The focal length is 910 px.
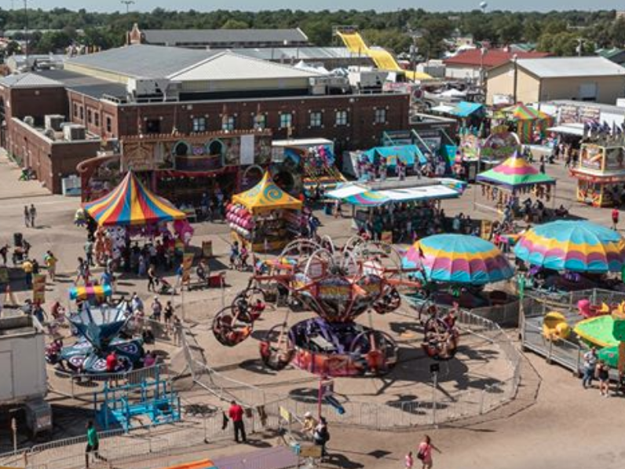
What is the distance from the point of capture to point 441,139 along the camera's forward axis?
2688 inches

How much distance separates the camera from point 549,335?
31647 millimetres

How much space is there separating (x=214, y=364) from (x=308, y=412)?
5.69 meters

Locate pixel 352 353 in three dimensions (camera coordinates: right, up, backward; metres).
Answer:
(1.28, -3.82, -29.47)

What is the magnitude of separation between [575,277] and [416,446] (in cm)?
1687

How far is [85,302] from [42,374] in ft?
25.3

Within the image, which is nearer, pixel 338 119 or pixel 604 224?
pixel 604 224

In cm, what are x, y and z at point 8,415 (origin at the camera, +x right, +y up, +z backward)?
(-858, -509, -2579)

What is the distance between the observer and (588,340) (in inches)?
1179

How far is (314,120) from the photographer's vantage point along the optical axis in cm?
6481

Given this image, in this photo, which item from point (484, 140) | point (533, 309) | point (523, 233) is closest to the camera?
point (533, 309)

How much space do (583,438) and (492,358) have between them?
646cm

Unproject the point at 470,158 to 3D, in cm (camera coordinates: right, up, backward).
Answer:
(1119, 539, -6459)

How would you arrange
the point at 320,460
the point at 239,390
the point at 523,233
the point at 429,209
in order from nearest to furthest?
the point at 320,460 → the point at 239,390 → the point at 523,233 → the point at 429,209

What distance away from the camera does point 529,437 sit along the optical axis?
25201mm

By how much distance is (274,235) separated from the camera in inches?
1806

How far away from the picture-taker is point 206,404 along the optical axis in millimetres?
26963

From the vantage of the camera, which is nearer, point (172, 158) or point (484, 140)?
point (172, 158)

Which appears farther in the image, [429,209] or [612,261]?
[429,209]

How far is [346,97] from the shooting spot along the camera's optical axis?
65805mm

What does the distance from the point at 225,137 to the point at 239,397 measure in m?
28.0

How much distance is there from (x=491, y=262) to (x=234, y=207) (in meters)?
15.7

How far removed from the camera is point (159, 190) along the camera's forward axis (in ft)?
177
